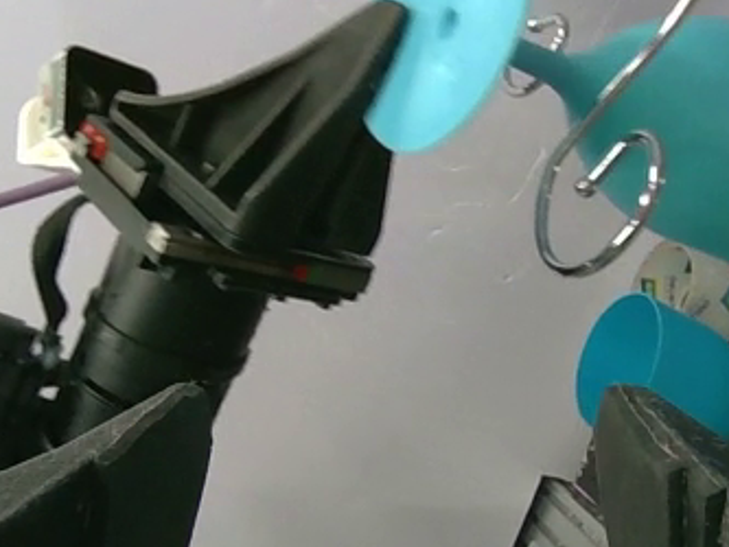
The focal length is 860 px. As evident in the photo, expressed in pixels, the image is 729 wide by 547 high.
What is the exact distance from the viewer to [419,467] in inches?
31.58

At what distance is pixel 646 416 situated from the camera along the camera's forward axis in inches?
4.65

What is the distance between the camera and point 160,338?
0.287 meters

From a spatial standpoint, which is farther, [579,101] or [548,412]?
[548,412]

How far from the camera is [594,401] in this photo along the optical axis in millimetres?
510

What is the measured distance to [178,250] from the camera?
0.832 feet

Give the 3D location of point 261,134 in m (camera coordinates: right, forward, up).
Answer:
(-0.031, 0.268, 0.042)

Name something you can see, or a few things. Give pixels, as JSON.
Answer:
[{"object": "glass", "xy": [723, 143]}]

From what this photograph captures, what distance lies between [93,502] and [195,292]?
18.6 cm

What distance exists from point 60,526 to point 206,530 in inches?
28.39

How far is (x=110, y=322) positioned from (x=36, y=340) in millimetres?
33

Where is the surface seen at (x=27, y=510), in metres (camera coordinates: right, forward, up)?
(-0.034, 0.089, -0.024)

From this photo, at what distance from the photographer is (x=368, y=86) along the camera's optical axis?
0.824 ft

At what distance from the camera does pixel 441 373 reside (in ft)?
2.595

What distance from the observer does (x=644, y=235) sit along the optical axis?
0.803 metres

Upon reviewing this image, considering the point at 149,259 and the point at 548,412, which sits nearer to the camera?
the point at 149,259

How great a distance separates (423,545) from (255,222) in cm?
63.4
